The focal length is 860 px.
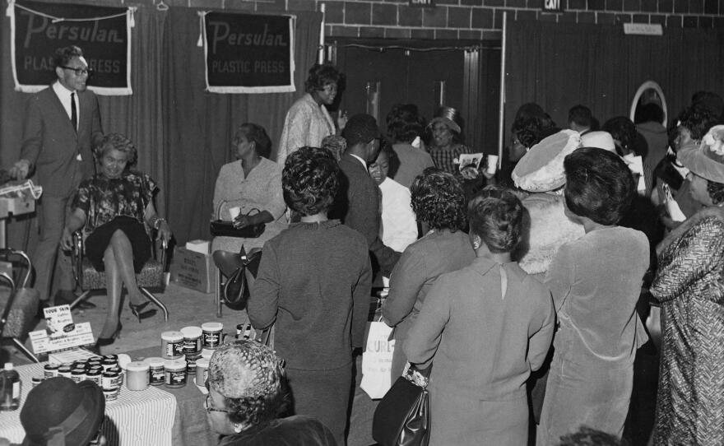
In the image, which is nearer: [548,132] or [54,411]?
[54,411]

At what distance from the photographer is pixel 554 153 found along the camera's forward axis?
365 cm

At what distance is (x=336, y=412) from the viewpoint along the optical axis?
3248 mm

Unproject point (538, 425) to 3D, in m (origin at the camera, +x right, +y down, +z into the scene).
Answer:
(0.69, 0.79, 3.38)

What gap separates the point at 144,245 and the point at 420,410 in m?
3.19

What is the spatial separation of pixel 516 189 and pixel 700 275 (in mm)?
968

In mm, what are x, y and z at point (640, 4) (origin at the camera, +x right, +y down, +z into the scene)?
(3028, -2375, 9367)

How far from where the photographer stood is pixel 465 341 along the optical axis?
288 cm

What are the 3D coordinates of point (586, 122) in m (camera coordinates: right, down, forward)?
(1.77, -0.79, 6.79)

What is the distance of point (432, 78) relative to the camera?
850cm

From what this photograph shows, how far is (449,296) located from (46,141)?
4215 mm

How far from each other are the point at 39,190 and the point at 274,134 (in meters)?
2.20

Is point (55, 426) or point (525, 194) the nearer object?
point (55, 426)

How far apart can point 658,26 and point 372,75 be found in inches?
134

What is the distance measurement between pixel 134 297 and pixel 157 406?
2.51m

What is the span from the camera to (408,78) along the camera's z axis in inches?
331

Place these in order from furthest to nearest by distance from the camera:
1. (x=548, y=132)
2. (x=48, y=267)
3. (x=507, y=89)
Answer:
1. (x=507, y=89)
2. (x=48, y=267)
3. (x=548, y=132)

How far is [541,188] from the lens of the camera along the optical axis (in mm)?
3562

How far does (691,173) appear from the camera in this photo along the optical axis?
132 inches

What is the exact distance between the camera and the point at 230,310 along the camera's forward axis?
6293 millimetres

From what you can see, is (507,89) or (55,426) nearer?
(55,426)

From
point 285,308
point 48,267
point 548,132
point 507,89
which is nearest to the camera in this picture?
point 285,308

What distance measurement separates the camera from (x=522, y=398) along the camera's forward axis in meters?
2.97
